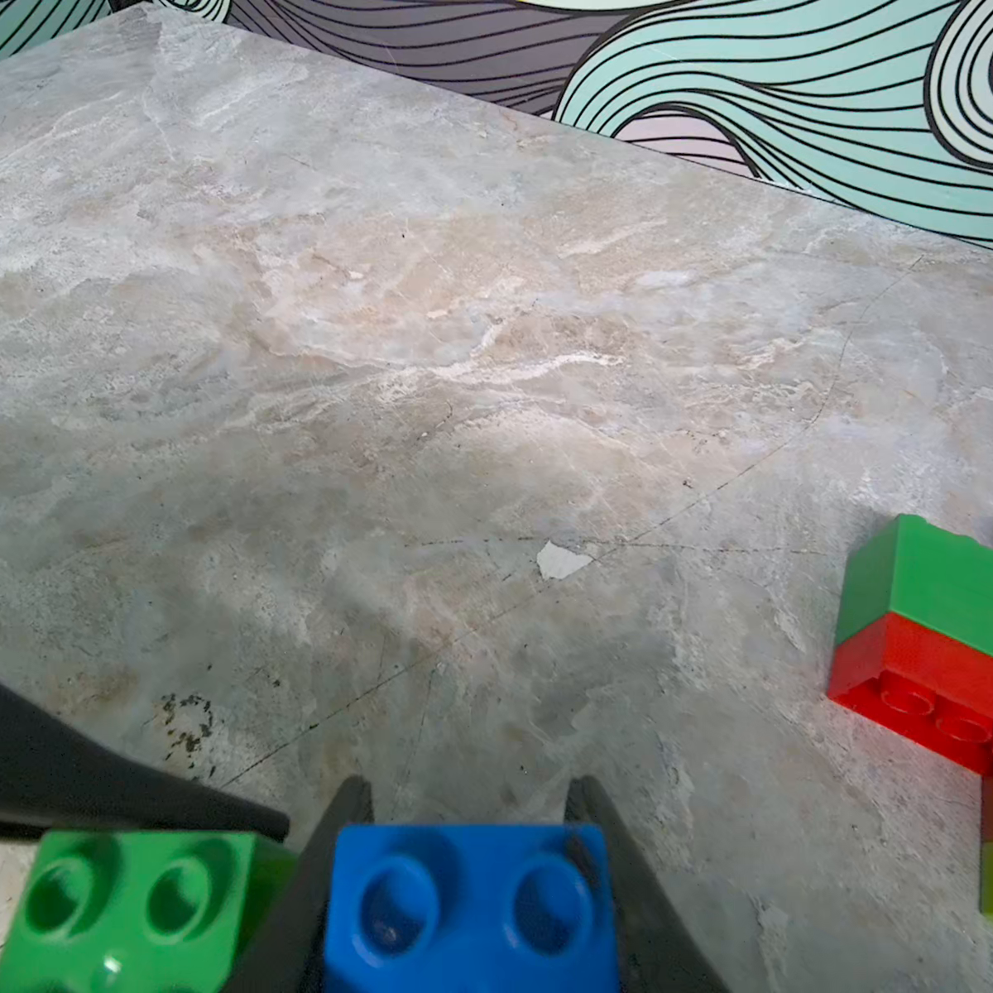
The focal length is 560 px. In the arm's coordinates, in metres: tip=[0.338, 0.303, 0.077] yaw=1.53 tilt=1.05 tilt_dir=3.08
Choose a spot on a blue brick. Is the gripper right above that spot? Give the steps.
Blue brick: at (469, 913)
Spot straight below the gripper: (447, 842)
Error right in the image ≈ -0.002 m
Error up in the image ≈ -0.012 m
Image right, in the arm's axes = (cos(yaw), sin(yaw)) = (cos(1.53), sin(1.53)) = (0.041, 0.999)
Image up, in the arm's axes = (-sin(yaw), cos(yaw)) = (-0.999, 0.041)
Move = error right × image right + error up × image up = -0.002 × (0.041, 0.999) + (-0.012) × (-0.999, 0.041) = (0.012, -0.002) m
Target = tip + move = (0.338, 0.303) + (0.012, -0.002) = (0.350, 0.301) m
Distance to move = √(0.012² + (-0.002)²) = 0.012 m
Lined up (within 0.02 m)? 0.012 < 0.02, so yes
